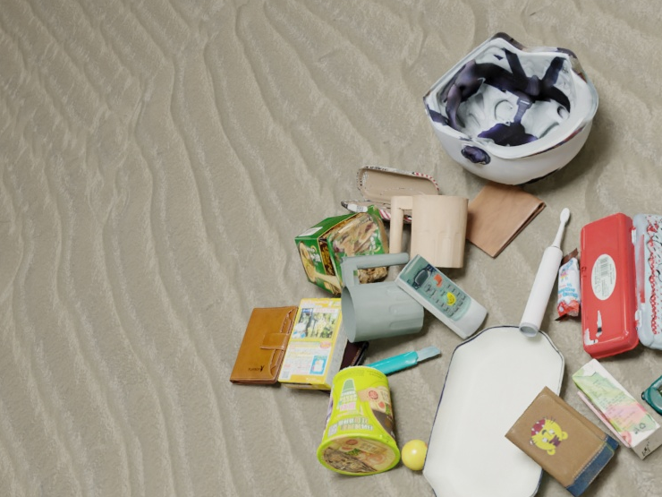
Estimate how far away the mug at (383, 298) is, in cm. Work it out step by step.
Edges: (383, 254), (383, 338)
Real size across the view ~ 12.2 cm
Apparent size = 338 - 254 = 84 px
Focal length ~ 820 px
Depth = focal length * real size / apparent size = 820 * 12.2 / 84 = 119.1 cm
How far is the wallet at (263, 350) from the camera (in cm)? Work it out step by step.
Edges: (274, 307), (252, 384)
Real size across the view ~ 12.7 cm
Apparent size = sqrt((274 - 252)**2 + (384 - 307)**2) = 80 px
Depth = focal length * real size / apparent size = 820 * 12.7 / 80 = 130.2 cm
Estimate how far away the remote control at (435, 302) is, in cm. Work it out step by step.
Edges: (404, 266), (480, 328)
Real size across the view ~ 13.8 cm
Apparent size = sqrt((480 - 404)**2 + (328 - 266)**2) = 98 px
Depth = focal length * real size / apparent size = 820 * 13.8 / 98 = 115.5 cm
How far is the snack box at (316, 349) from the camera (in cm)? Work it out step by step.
Edges: (330, 298), (304, 388)
Real size across the view ~ 14.2 cm
Apparent size = sqrt((330 - 304)**2 + (388 - 298)**2) = 94 px
Depth = focal length * real size / apparent size = 820 * 14.2 / 94 = 123.9 cm
